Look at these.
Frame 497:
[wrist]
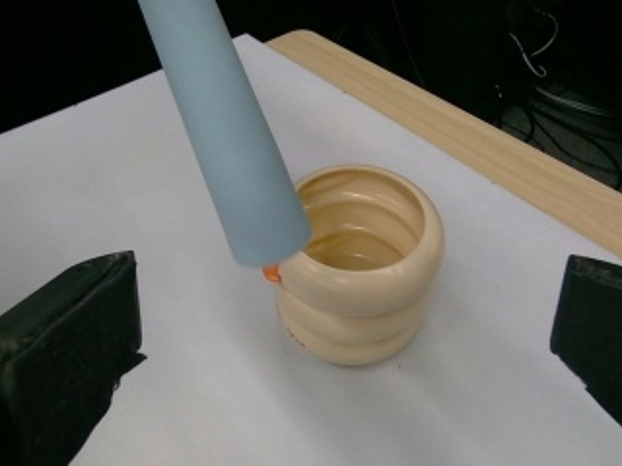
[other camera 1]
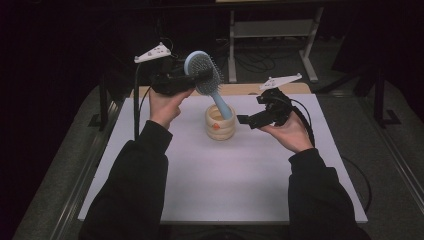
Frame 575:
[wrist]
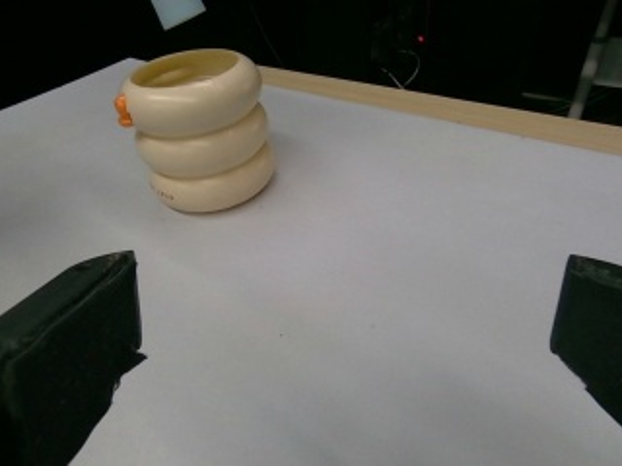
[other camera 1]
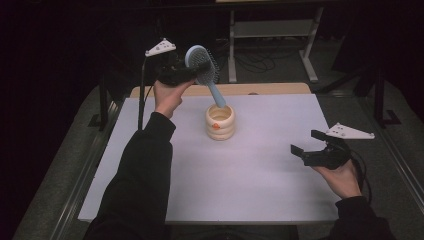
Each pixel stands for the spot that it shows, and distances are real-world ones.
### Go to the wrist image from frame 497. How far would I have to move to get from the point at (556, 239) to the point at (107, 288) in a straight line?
35.9 cm

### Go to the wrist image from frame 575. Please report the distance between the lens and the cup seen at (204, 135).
28.6 cm

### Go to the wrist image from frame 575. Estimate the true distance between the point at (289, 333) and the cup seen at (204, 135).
14.5 cm

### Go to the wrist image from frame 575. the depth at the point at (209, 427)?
20.0 cm

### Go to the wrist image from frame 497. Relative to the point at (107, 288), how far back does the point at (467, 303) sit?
23.7 cm

